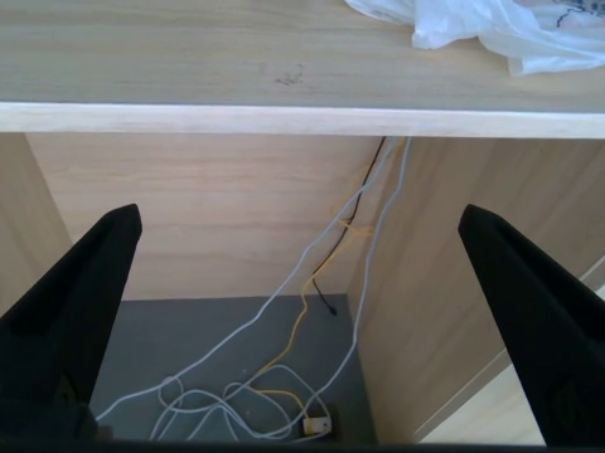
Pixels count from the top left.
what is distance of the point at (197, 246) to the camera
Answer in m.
1.063 meters
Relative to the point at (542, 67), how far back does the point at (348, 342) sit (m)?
0.904 meters
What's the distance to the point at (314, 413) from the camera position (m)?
1.060 meters
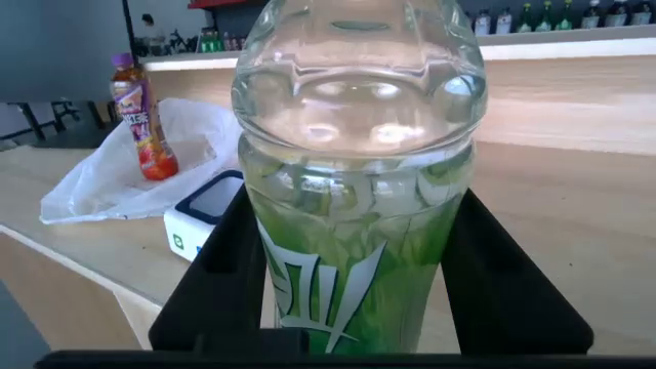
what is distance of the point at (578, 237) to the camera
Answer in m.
0.359 meters
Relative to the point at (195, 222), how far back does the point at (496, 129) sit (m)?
0.213 meters
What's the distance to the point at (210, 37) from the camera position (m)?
2.342 meters
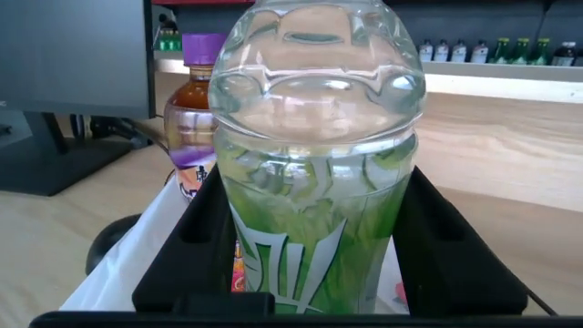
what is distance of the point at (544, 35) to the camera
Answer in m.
1.503 meters
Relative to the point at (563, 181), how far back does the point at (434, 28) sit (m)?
1.276 meters
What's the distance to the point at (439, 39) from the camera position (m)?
1.678 meters
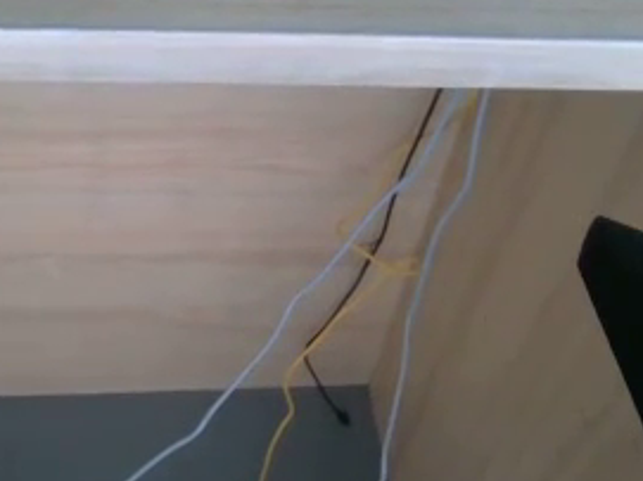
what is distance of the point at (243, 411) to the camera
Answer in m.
1.216 meters
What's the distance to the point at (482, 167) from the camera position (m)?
0.872 meters
